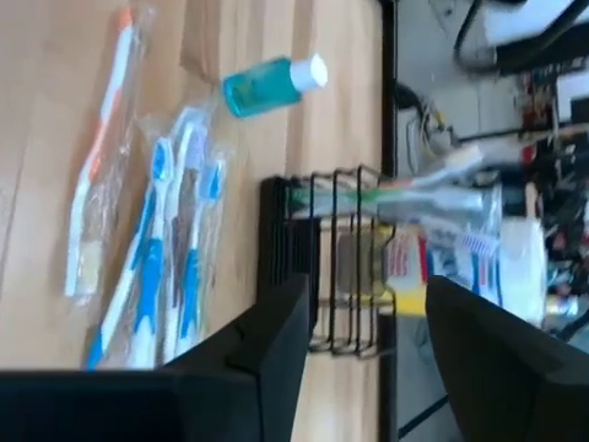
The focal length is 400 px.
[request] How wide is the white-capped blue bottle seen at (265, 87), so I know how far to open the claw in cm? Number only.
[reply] 3.4
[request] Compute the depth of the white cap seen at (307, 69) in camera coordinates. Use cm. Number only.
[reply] 29.8
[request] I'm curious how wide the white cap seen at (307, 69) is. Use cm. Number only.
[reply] 2.8
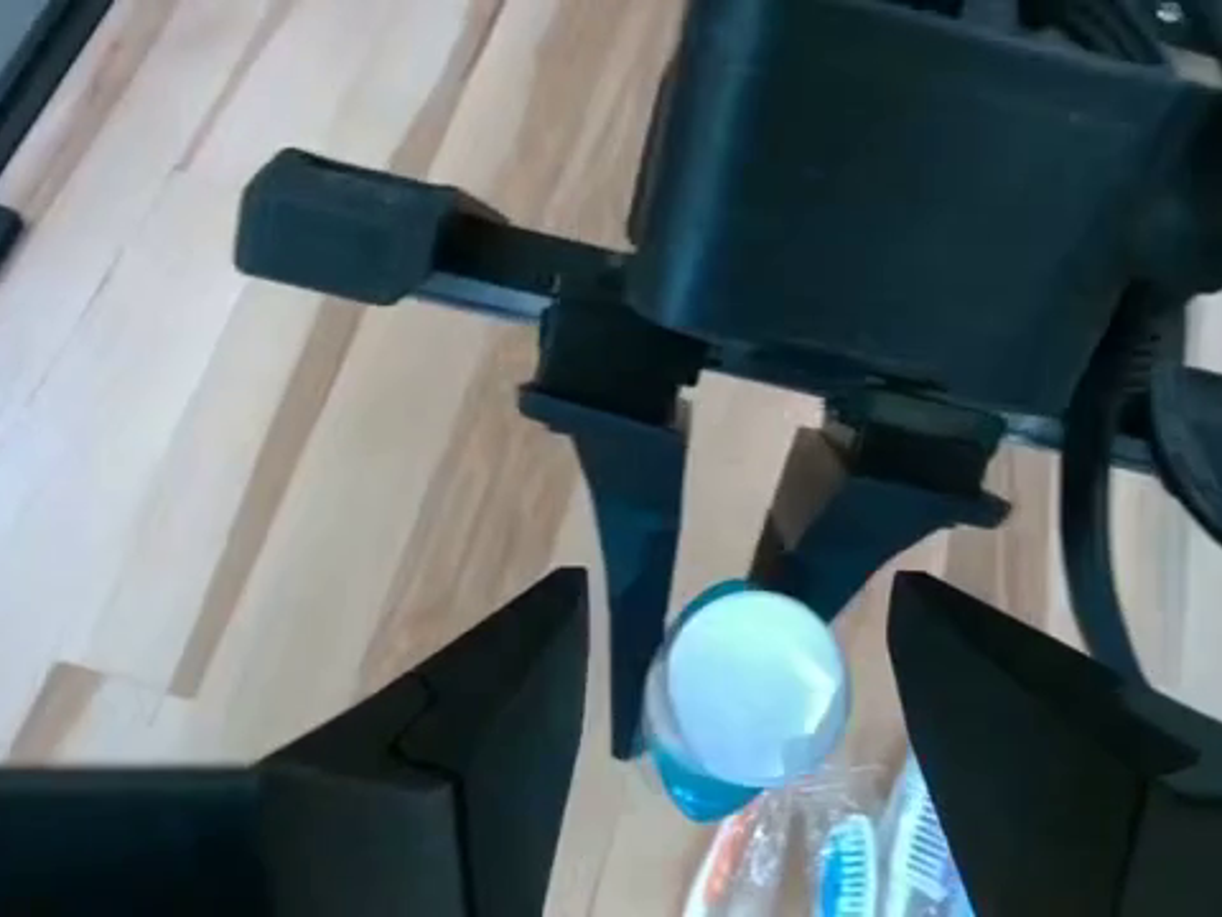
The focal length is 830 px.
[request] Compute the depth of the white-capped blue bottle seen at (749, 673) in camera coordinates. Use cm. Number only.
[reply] 9.8
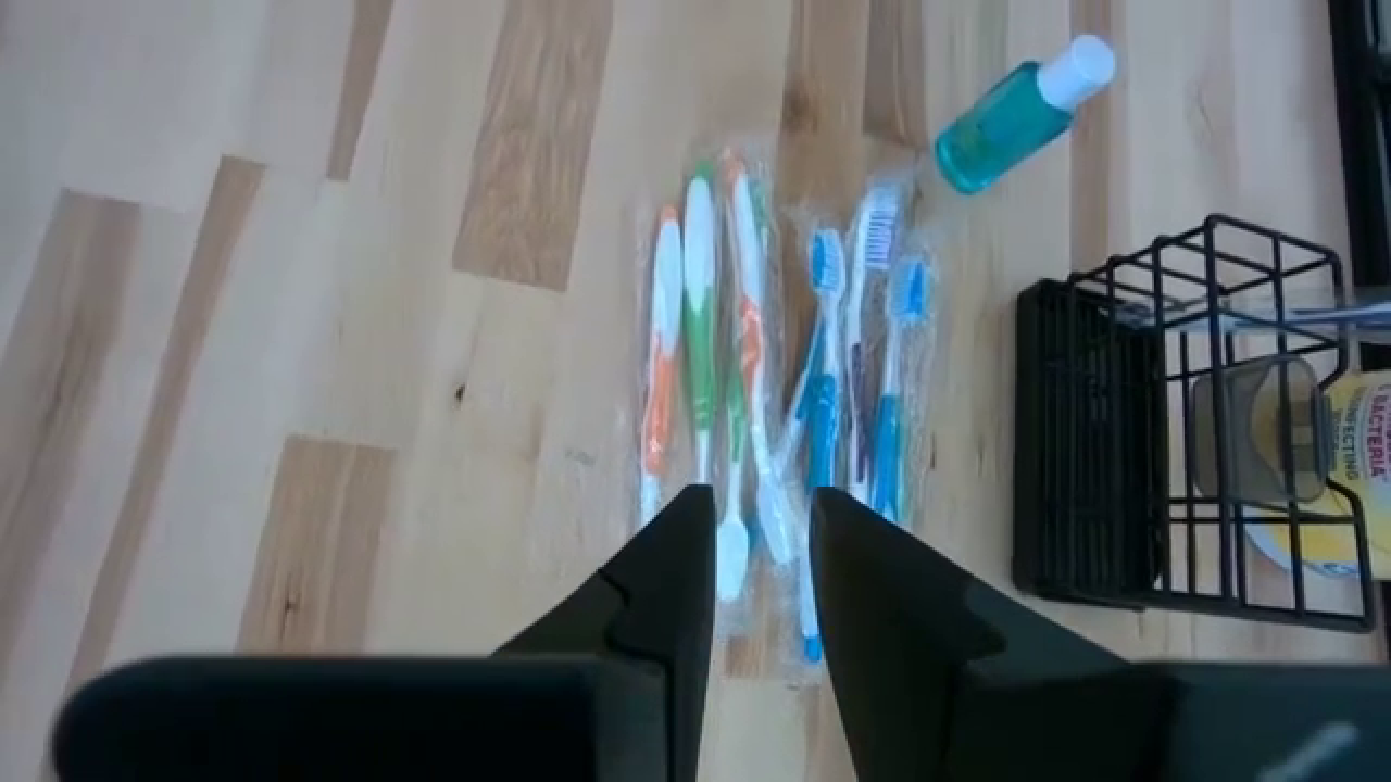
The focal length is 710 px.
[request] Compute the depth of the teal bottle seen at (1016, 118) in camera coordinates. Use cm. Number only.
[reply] 31.8
